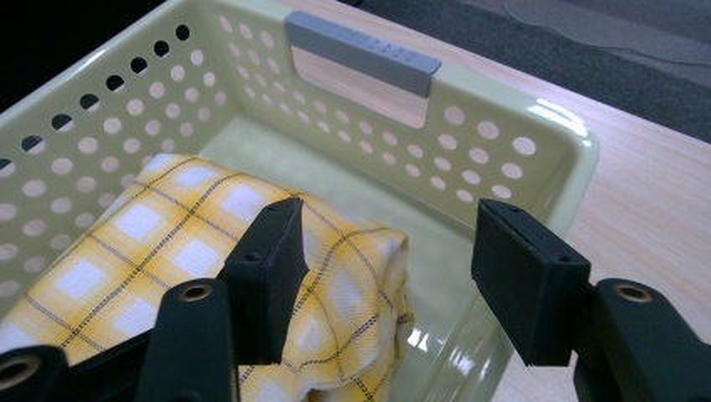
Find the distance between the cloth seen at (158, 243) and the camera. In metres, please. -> 0.145 m.
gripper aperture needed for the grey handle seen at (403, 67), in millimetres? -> 14 mm.
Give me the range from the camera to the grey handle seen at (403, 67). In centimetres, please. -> 14.9 cm.
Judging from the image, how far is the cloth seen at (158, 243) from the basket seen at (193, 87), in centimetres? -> 11.5 cm.
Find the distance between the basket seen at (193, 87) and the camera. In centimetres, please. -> 21.9 cm.
